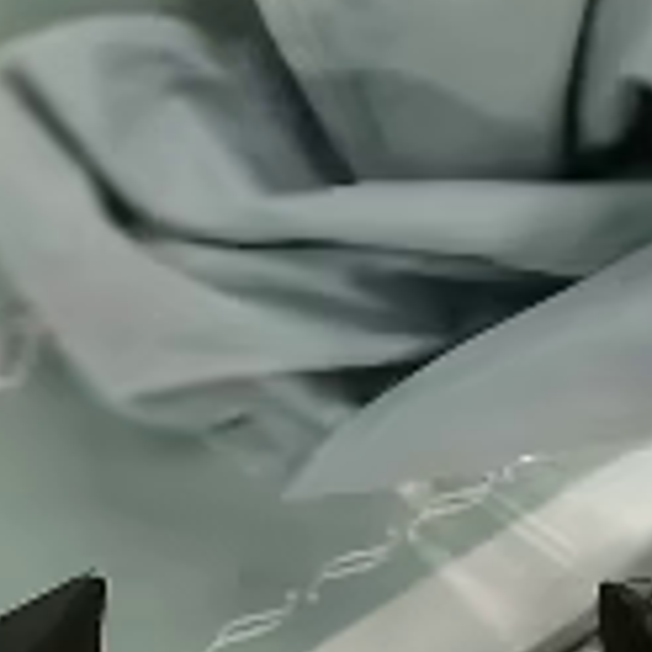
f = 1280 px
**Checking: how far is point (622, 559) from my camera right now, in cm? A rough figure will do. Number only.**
42

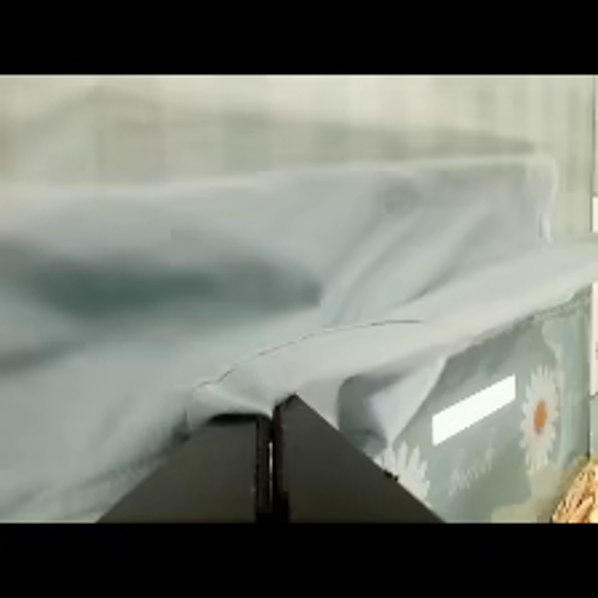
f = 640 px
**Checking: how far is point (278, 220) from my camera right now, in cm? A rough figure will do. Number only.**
39

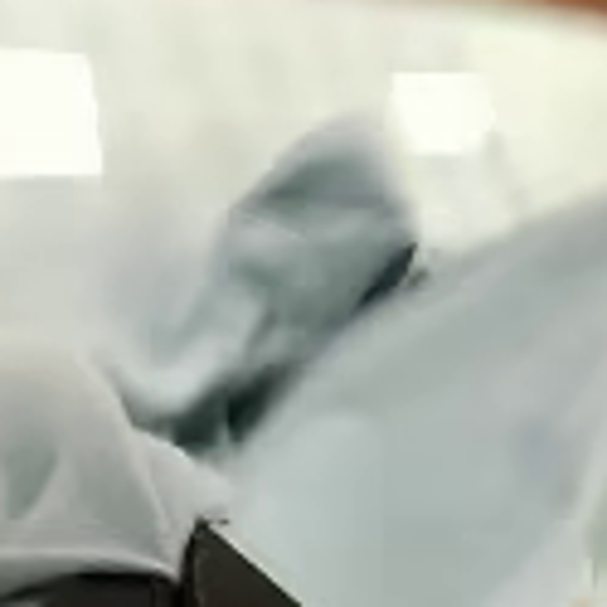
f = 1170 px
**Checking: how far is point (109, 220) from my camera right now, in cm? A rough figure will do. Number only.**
65

